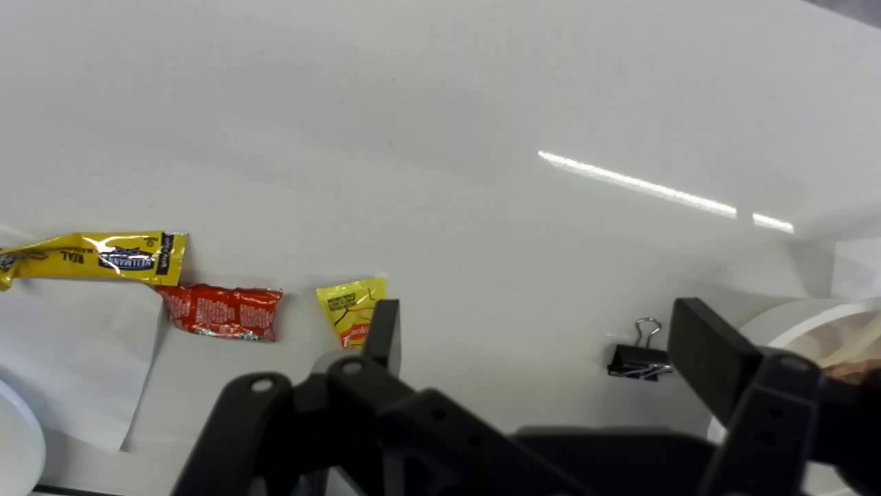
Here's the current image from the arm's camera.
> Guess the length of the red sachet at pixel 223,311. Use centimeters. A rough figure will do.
6
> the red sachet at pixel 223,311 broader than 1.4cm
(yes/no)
yes
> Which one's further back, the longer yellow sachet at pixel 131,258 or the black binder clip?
black binder clip
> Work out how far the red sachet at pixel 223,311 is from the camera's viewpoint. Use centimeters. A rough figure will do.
28
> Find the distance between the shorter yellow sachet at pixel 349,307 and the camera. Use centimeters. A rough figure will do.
28
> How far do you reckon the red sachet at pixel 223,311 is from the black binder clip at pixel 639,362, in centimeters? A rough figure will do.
24
